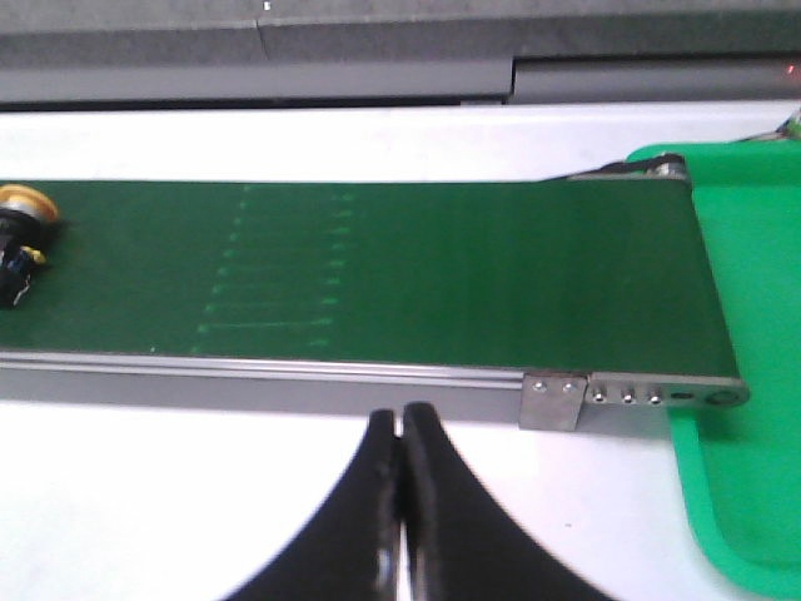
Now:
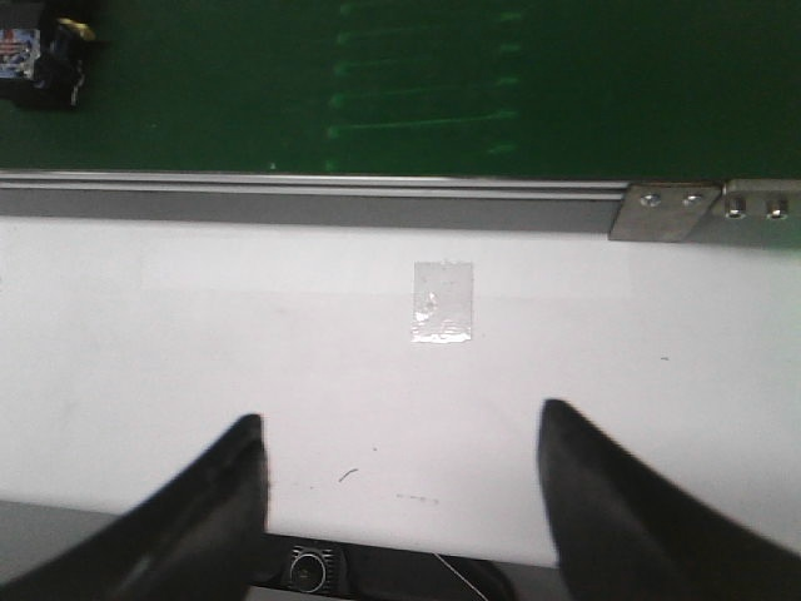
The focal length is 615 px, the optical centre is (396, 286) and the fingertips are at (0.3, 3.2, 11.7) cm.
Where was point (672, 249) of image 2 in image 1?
[568, 437]
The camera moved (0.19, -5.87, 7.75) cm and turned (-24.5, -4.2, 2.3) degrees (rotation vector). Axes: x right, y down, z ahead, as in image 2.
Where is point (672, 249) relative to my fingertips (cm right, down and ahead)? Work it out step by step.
Same point in image 1: (568, 437)
Lens distortion: small
Corrected for the turn = (568, 437) rotated by (24.5, 4.2, -2.3) degrees = (617, 162)
Disparity in y = 162 - 249 = -87 px
Pixels from centre = 162 - 286 = -124 px
Depth = (focal length × move down - pixels from centre × move ahead) / disparity = (615 × (-5.87) - (-124) × 7.75) / (-87) = (-3610.05 - (-961)) / (-87) = -2649.05 / (-87) = 30.4 cm
Right of the camera = (x - centre x) × depth / focal length = (672 - 396) × 30.4 / 615 = 13.6 cm
Down from the camera = (y - centre y) × depth / focal length = (249 - 286) × 30.4 / 615 = -1.8 cm
From the fingertips = (right, down, depth) - fingertips = (13.6, -1.8, 30.4) - (0.3, 3.2, 11.7) = (13.3, -5.0, 18.7) cm
Between the fingers? no
